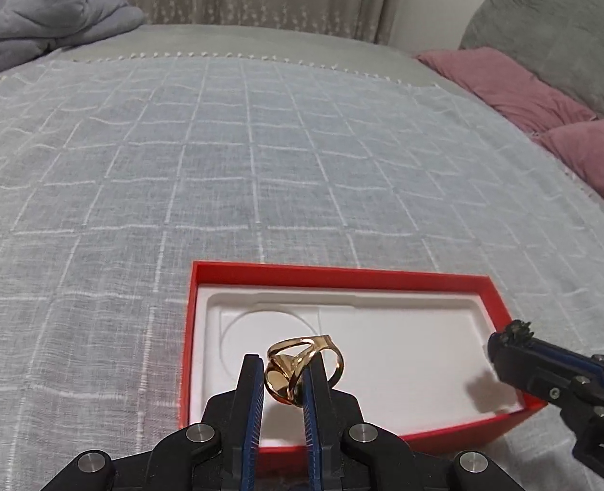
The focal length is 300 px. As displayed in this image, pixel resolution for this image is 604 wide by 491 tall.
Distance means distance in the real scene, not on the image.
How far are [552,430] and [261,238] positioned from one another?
285 mm

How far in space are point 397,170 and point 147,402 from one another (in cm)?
38.0

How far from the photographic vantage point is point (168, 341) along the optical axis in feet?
0.600

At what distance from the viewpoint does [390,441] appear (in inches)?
2.68

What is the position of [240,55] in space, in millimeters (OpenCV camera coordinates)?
(-142, -459, 719)

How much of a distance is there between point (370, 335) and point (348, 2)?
6.355ft

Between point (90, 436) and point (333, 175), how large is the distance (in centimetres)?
32.7

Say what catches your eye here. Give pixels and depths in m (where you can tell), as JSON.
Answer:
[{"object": "folded grey blanket", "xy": [31, 17]}, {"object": "open red box", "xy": [334, 274], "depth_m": 0.184}]

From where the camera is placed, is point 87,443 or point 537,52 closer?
point 87,443

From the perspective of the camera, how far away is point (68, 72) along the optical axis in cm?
53.0

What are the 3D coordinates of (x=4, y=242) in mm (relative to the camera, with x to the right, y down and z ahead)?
(-242, -7, 199)

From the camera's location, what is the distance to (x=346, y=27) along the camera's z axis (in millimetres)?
1604

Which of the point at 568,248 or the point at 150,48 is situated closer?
the point at 568,248

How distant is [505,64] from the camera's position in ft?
2.550

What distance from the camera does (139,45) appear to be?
29.02 inches

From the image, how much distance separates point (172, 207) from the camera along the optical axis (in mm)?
271

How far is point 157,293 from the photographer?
0.206 m

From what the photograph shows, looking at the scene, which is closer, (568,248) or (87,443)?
(87,443)
